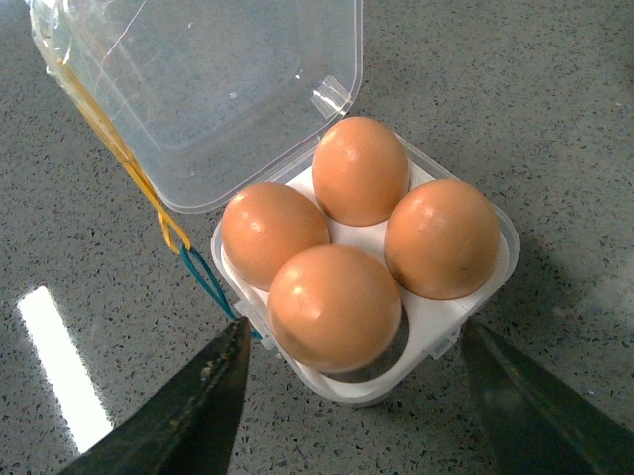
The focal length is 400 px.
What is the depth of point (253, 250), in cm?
14.5
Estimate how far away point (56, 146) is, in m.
0.274
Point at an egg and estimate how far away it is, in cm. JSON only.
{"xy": [443, 228], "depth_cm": 13.3}
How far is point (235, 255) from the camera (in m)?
0.150
